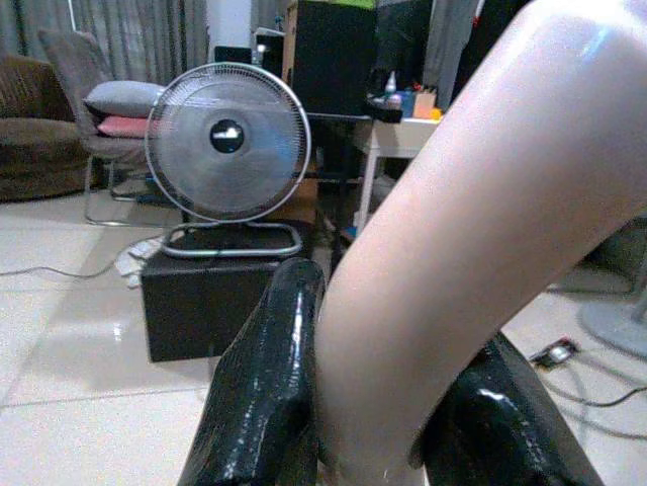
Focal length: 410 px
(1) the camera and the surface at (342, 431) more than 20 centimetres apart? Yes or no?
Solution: no
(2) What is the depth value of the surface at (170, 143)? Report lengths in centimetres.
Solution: 108.2 centimetres from the camera.
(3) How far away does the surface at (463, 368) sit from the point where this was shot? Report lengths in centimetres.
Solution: Somewhere near 5.9 centimetres.
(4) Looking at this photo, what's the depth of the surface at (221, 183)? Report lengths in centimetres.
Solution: 109.9 centimetres.
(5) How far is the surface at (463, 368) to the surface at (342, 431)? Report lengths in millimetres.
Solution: Approximately 21 millimetres.
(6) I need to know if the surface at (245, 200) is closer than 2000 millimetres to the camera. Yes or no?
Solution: yes
